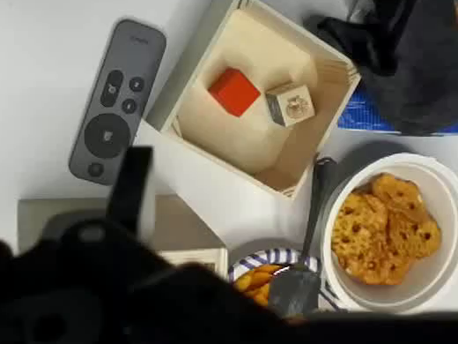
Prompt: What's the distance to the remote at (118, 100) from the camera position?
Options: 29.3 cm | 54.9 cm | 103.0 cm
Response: 54.9 cm

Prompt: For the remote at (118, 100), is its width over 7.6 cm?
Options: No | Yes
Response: No

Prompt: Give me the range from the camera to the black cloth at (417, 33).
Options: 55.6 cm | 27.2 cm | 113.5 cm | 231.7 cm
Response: 55.6 cm

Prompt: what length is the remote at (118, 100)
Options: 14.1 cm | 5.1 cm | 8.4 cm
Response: 14.1 cm

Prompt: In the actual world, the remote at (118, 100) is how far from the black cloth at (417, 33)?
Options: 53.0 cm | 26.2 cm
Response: 26.2 cm

